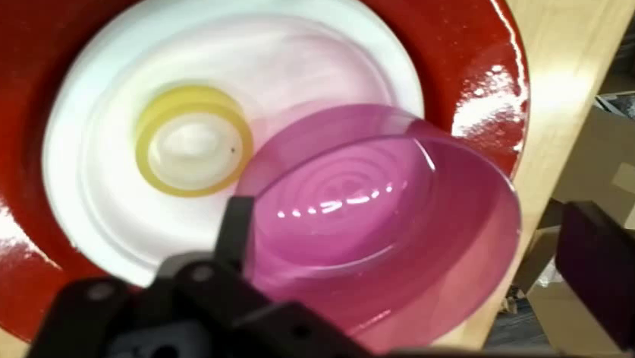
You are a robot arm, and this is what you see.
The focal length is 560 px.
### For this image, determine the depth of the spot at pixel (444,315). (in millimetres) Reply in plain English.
The range from the camera to the spot at pixel (444,315) is 253 millimetres.

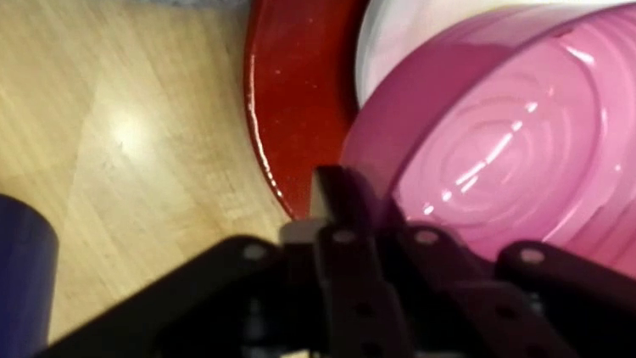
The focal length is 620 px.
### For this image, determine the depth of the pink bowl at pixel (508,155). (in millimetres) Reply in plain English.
The range from the camera to the pink bowl at pixel (508,155) is 206 millimetres.

